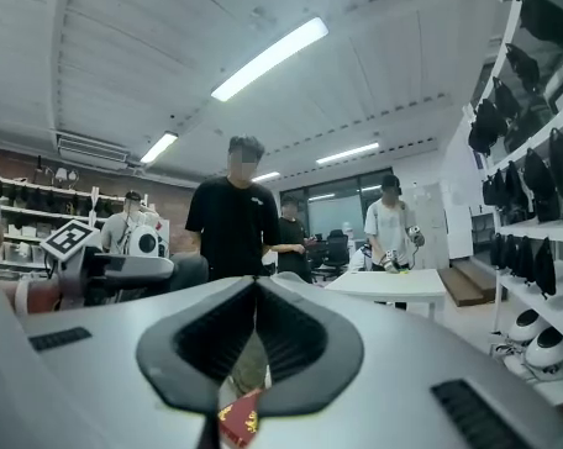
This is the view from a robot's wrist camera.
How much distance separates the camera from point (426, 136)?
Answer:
337.1cm
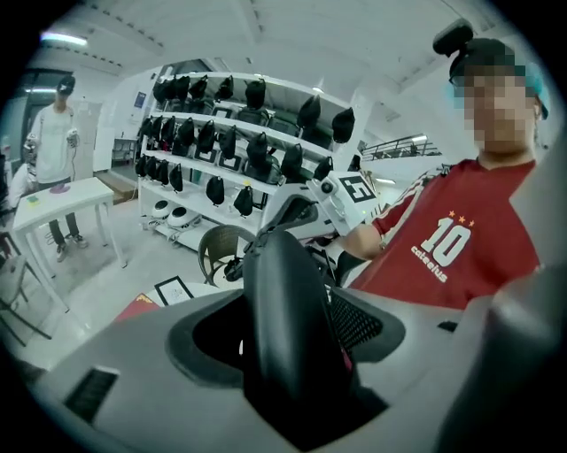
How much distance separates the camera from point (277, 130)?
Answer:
104.5cm
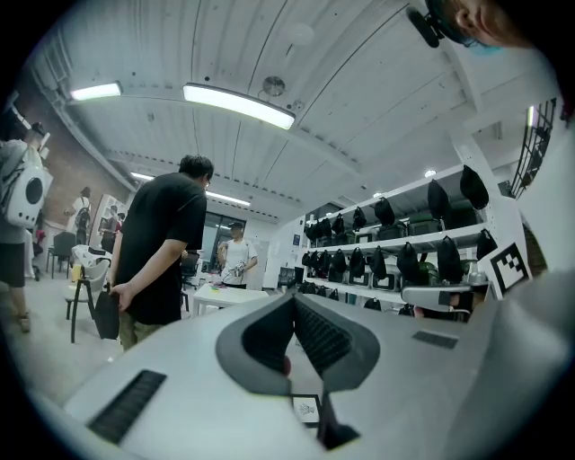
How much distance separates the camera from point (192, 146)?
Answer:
198.1cm
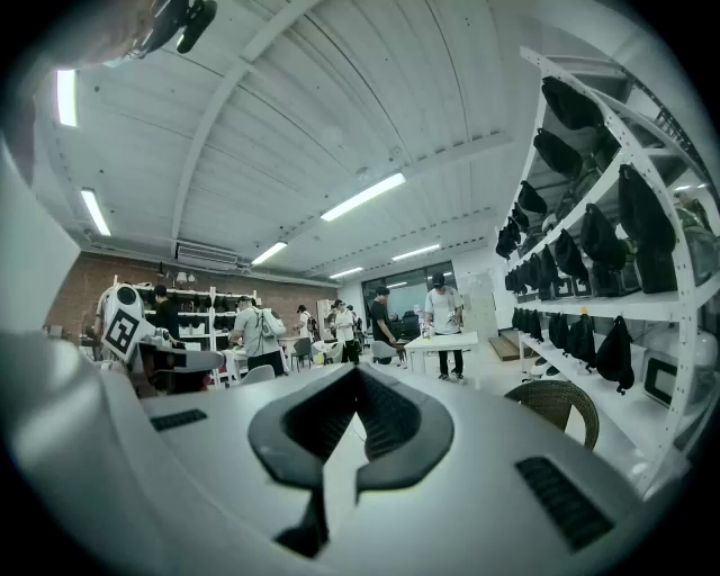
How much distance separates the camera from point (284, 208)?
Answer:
244.4cm
